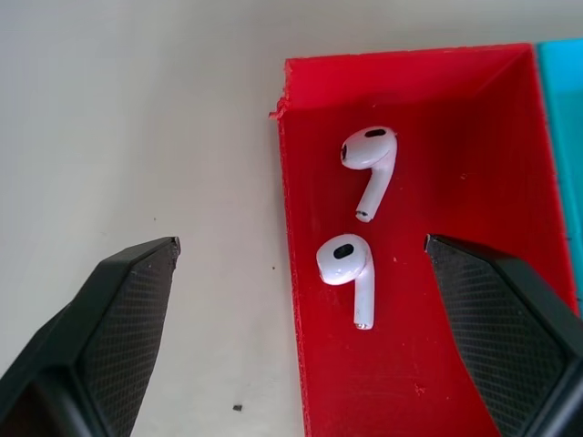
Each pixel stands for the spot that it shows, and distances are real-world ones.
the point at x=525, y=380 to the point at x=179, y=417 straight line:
10.7 centimetres
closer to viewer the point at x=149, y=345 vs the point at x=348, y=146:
The point at x=149, y=345
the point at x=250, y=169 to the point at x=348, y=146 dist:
4.0 centimetres
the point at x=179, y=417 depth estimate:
12.3 centimetres
